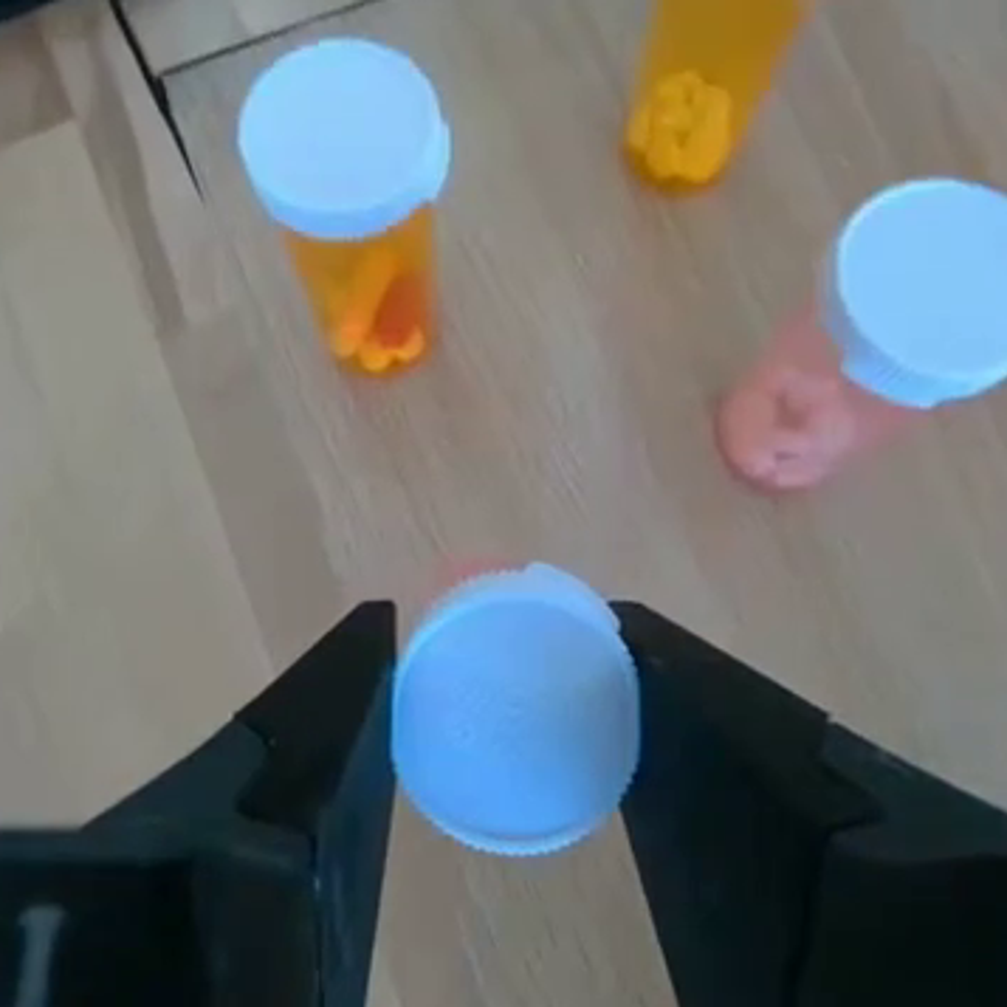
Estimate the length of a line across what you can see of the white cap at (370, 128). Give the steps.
Real size ≈ 2.5 cm
Endpoints: (250, 173), (438, 104)
Apparent size = √((438 − 250)² + (173 − 104)²) = 200 px
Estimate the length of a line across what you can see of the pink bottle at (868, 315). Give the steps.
Real size ≈ 2.2 cm
Endpoints: (831, 249), (923, 411)
Apparent size = √((923 − 831)² + (411 − 249)²) = 186 px
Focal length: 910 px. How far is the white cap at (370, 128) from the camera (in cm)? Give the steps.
Distance from the camera = focal length × real size / apparent size = 910 × 2.5 / 200 = 11.4 cm
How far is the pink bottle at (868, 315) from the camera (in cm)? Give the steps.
Distance from the camera = focal length × real size / apparent size = 910 × 2.2 / 186 = 10.8 cm
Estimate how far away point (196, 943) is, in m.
0.046
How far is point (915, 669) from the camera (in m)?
0.150
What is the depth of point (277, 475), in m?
0.321
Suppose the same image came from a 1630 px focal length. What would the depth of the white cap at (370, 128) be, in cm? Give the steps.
Distance from the camera = focal length × real size / apparent size = 1630 × 2.5 / 200 = 20.4 cm
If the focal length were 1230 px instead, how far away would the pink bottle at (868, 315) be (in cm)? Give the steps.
Distance from the camera = focal length × real size / apparent size = 1230 × 2.2 / 186 = 14.5 cm
